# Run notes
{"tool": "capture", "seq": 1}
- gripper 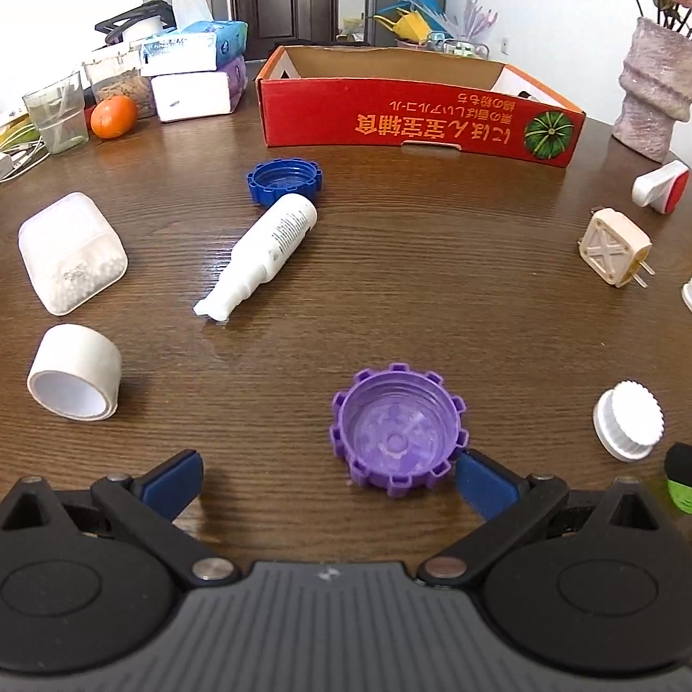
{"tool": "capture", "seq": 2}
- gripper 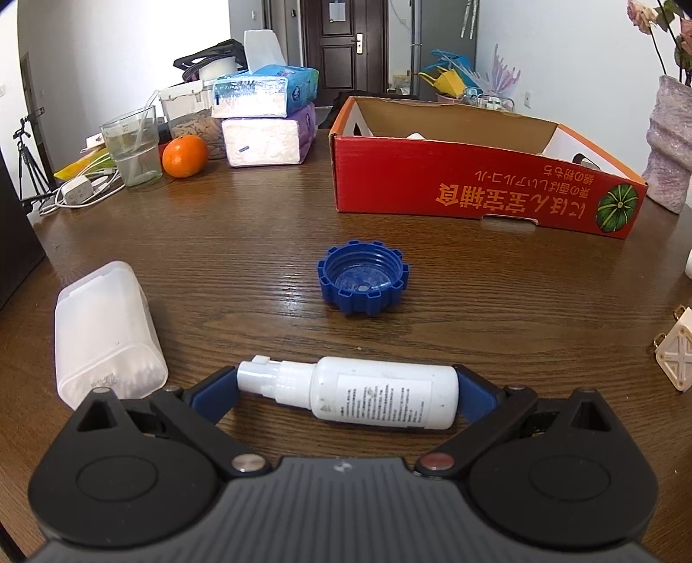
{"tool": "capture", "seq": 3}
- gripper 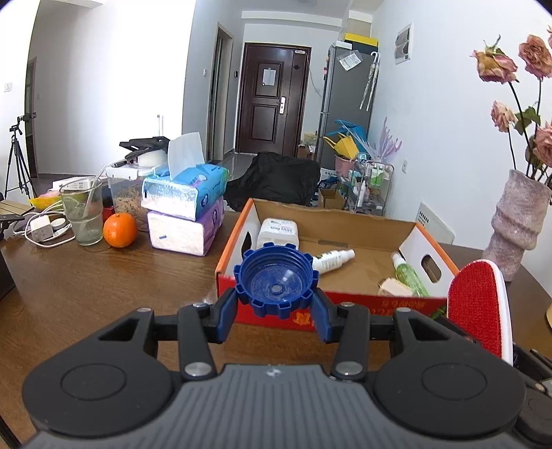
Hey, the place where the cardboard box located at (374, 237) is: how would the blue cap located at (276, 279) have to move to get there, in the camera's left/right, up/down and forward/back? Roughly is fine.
19 cm to the right, 2 cm up, 31 cm forward
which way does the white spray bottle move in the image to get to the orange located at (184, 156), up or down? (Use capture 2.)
Up
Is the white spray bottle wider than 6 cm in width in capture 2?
Nope
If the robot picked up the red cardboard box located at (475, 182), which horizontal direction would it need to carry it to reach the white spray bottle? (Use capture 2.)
Left
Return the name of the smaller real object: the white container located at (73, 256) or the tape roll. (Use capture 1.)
The tape roll
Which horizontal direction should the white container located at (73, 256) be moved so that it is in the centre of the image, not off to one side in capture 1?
Right
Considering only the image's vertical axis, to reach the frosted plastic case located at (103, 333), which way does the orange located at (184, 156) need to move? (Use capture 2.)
Down
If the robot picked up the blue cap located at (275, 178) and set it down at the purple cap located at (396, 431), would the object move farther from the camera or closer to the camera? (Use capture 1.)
Closer
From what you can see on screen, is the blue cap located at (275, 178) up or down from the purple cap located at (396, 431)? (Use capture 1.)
Up
